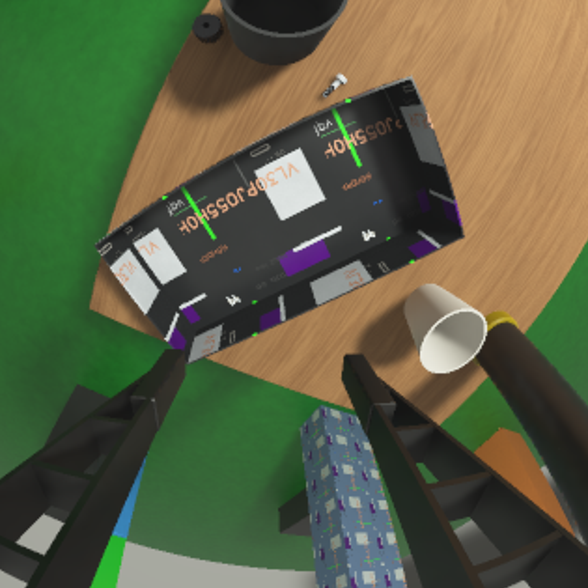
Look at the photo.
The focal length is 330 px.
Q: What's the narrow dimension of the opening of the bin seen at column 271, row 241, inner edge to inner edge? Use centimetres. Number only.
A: 15
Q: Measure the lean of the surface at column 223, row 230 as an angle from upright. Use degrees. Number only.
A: 90
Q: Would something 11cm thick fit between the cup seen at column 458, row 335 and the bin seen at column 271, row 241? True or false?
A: false
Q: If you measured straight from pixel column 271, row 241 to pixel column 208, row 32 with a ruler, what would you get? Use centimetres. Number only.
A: 22
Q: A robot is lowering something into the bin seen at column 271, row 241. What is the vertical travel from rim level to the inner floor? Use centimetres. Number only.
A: 6
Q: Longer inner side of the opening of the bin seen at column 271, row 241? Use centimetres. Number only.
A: 30
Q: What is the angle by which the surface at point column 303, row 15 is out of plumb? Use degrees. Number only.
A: 90
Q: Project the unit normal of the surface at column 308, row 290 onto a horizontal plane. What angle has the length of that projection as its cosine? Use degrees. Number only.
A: 0
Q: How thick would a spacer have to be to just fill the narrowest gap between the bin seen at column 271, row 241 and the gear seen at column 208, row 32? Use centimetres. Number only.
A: 11
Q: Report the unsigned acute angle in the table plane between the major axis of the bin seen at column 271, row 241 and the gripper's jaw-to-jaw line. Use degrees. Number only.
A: 29
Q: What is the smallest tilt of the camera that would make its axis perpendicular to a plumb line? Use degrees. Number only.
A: 61
